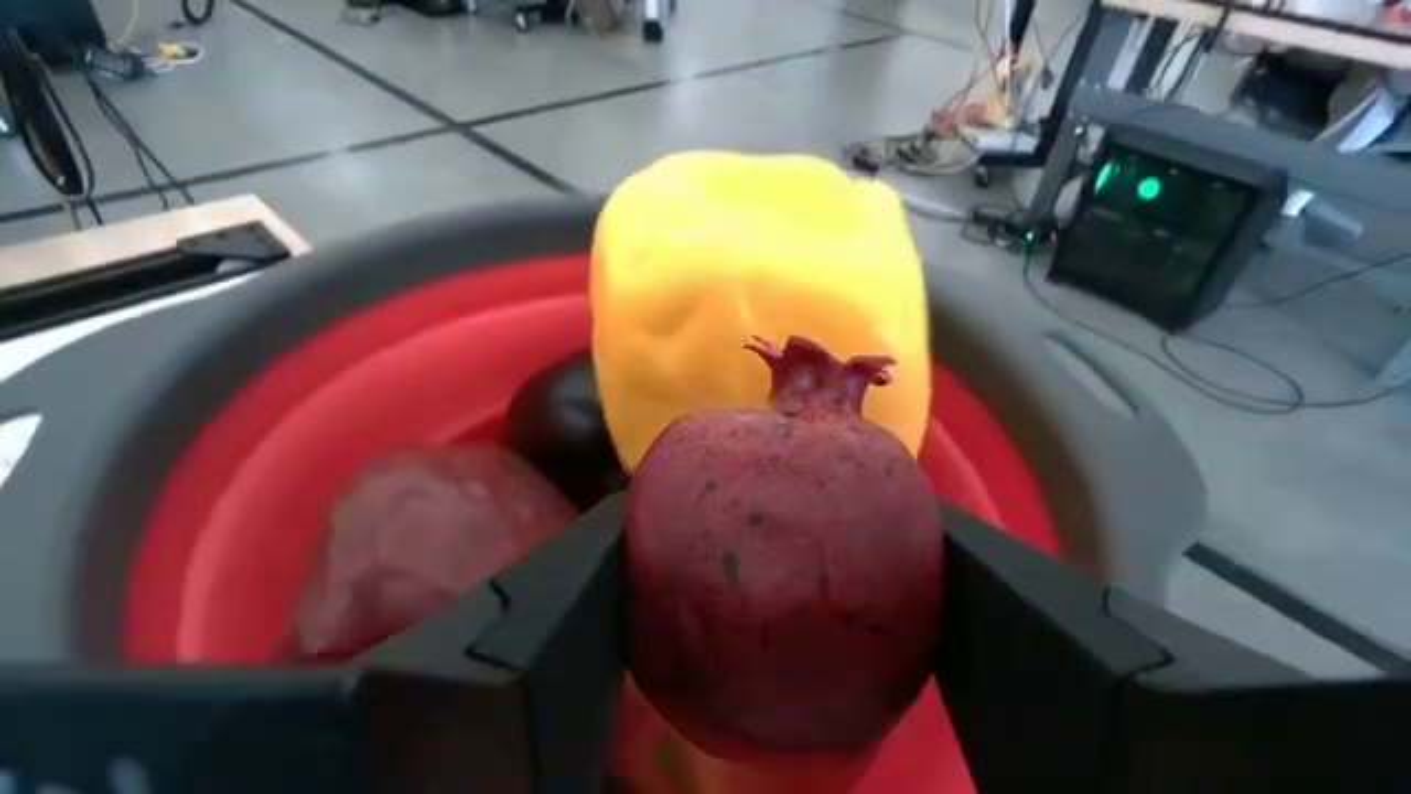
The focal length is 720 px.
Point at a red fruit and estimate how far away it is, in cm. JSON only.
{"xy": [781, 503], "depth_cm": 8.7}
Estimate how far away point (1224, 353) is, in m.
2.117
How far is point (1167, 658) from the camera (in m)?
0.060
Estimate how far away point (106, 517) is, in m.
0.120
